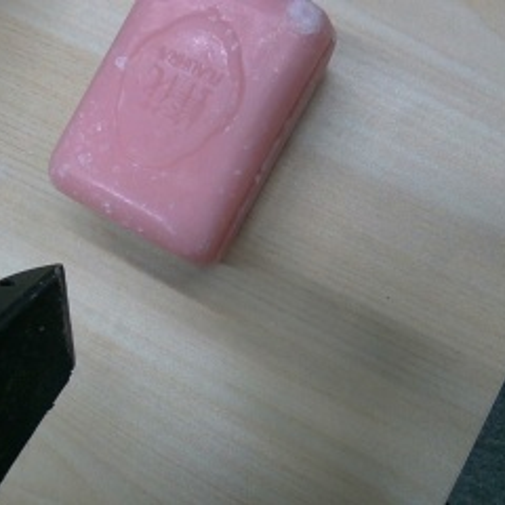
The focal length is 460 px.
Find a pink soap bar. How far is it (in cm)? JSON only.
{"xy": [211, 72], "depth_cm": 11.7}
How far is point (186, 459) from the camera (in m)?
0.141
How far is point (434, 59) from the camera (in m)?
0.140
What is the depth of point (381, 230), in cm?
13.8
